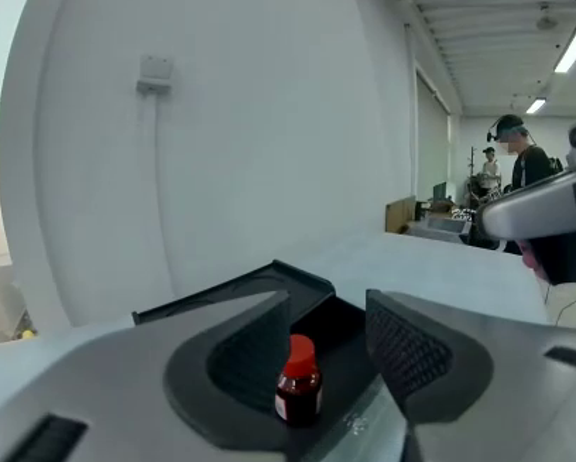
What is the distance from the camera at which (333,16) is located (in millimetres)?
705

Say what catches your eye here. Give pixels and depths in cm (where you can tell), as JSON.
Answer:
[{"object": "open black box", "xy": [240, 290], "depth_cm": 33.7}, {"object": "red cap", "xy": [301, 353], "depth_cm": 16.9}, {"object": "person", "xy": [527, 163]}]

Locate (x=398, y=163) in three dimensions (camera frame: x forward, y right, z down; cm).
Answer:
(145.6, 86.1, -51.4)

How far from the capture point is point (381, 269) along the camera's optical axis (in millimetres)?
496

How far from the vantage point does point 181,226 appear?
565mm

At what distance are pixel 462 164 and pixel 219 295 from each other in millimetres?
5063

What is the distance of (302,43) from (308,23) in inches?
4.72

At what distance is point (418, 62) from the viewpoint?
1927mm

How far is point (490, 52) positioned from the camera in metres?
1.411

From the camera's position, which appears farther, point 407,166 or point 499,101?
point 499,101

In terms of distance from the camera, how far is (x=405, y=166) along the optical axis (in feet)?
5.139

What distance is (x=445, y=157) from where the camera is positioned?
3369 millimetres

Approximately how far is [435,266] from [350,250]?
0.239 m

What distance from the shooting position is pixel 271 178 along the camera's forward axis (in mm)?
722

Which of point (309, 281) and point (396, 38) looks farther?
point (396, 38)

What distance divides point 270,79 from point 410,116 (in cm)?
154.2

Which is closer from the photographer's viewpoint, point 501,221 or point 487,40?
point 501,221

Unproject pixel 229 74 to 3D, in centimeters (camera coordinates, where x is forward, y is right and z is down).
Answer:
(52.8, -19.2, -45.4)
